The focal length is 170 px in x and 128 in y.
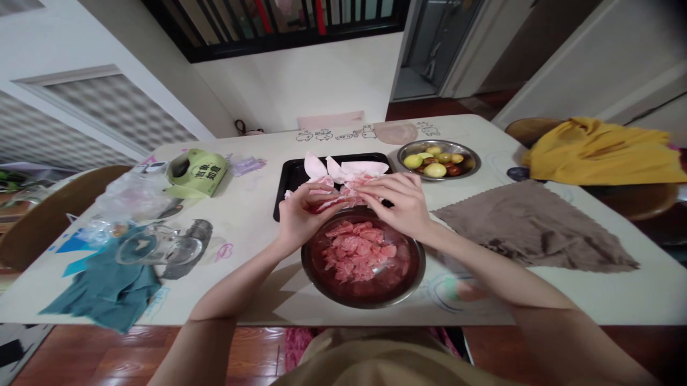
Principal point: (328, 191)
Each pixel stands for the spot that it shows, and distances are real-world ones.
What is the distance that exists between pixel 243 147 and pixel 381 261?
0.74 metres

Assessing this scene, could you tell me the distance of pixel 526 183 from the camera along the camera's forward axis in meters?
0.44

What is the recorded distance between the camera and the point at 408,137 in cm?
60.8

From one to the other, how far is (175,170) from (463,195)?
2.834 feet

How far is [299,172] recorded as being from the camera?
22.07 inches

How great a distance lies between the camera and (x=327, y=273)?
325 millimetres

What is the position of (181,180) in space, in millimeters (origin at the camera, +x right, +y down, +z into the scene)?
(-434, -43, 498)

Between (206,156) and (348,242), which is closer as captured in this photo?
(348,242)

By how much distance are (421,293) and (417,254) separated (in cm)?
10.5

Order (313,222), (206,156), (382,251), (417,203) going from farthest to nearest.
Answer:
(206,156)
(382,251)
(313,222)
(417,203)

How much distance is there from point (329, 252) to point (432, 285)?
0.685 feet

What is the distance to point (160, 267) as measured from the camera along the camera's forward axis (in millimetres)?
411

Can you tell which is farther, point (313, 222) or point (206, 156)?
point (206, 156)

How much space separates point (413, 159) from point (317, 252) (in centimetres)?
39.8

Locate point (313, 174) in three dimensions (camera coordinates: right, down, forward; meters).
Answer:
(-0.045, -0.068, 0.512)

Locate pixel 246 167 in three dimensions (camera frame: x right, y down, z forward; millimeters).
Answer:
(-283, -111, 583)

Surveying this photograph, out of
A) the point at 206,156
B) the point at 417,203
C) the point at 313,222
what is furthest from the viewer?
the point at 206,156

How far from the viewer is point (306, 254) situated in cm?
31.8

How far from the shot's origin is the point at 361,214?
0.39 m

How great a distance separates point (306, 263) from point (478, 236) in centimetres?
36.9

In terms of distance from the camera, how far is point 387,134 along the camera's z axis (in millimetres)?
635

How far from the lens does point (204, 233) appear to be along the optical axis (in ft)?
1.49
